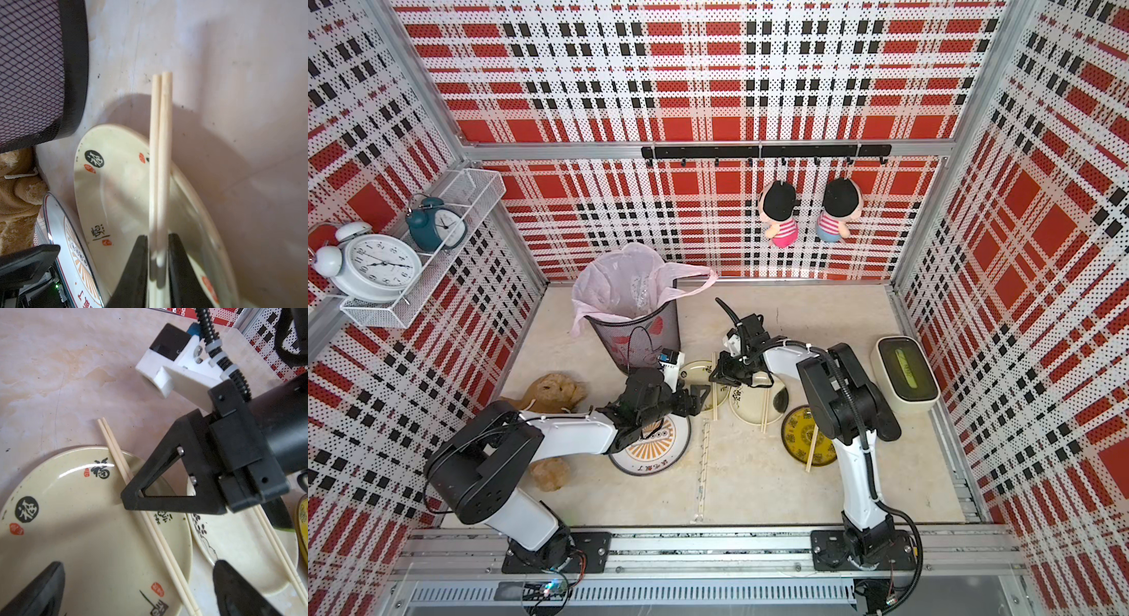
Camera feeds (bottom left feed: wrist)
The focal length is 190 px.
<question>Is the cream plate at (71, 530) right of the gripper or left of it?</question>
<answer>From what I can see, left.</answer>
